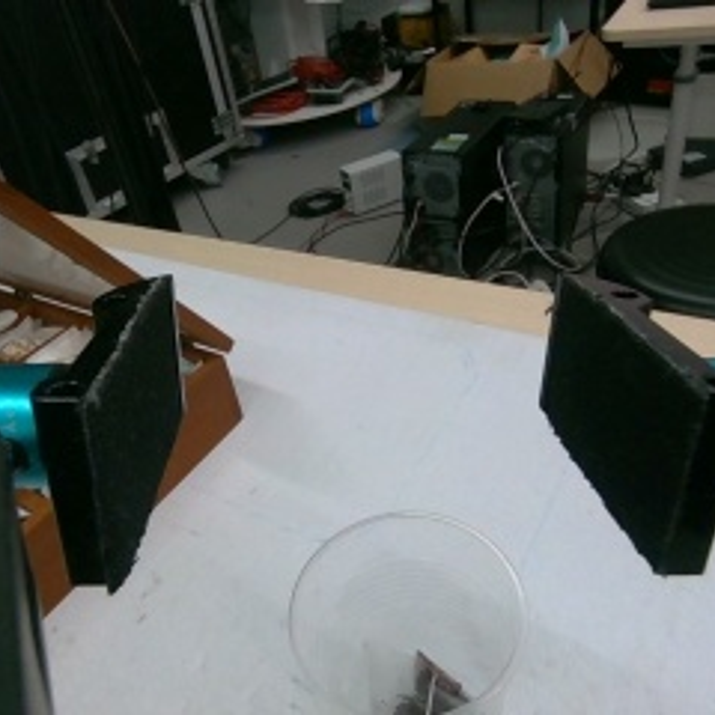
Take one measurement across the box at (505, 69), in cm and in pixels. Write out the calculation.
True size ≈ 70.0 cm
Endpoints: (426, 79), (612, 56)
Size in the image = √((612 − 426)² + (79 − 56)²) = 187 px
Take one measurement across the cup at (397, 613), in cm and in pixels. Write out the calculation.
True size ≈ 6.9 cm
Endpoints: (290, 613), (522, 613)
Size in the image = 522 − 290 = 232 px
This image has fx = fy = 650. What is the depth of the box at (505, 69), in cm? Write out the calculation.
Distance from the camera = focal length × true size / size in the image = 650 × 70.0 / 187 = 243.3 cm
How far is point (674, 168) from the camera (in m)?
1.57
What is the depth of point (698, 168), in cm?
200.0
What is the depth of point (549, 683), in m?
0.26
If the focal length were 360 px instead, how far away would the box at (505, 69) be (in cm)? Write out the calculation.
Distance from the camera = focal length × true size / size in the image = 360 × 70.0 / 187 = 134.8 cm
